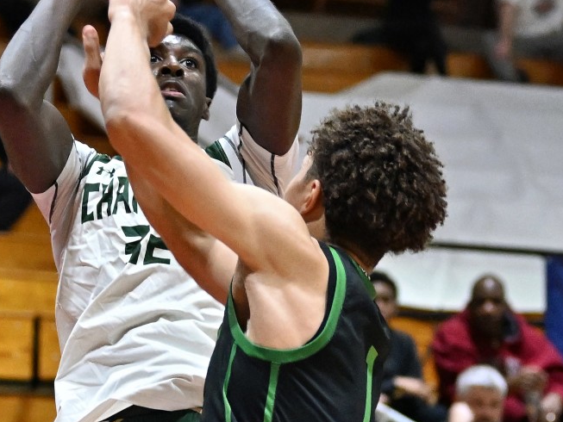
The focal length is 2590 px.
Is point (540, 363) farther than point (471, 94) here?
No

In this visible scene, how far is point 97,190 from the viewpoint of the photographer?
582 centimetres

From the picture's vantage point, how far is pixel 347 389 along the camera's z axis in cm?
429

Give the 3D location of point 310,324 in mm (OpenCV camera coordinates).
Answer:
(48, 185, 4221)

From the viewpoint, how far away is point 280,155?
570cm

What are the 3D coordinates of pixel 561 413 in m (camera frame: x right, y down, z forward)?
(1.33, 0.97, 12.32)

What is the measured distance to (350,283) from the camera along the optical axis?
4304 mm

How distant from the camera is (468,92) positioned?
16.8 meters

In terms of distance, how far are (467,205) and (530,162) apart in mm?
967

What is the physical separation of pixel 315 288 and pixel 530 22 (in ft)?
48.1

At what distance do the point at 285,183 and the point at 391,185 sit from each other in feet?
4.73

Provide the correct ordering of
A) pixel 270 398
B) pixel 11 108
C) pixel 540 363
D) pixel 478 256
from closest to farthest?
pixel 270 398 < pixel 11 108 < pixel 540 363 < pixel 478 256

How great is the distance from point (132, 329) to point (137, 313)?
0.04 meters

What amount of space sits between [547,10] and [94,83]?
13900 mm

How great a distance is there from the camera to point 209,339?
18.0 ft

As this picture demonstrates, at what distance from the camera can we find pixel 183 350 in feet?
17.8

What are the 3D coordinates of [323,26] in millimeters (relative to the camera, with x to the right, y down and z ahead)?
(318, -1393, 19481)

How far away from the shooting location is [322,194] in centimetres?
444

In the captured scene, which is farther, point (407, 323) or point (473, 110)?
point (473, 110)

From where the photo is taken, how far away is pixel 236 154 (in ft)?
19.1

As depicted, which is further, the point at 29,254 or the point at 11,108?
the point at 29,254

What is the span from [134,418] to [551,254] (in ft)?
28.7

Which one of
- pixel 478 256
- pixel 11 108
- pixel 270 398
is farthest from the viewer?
pixel 478 256
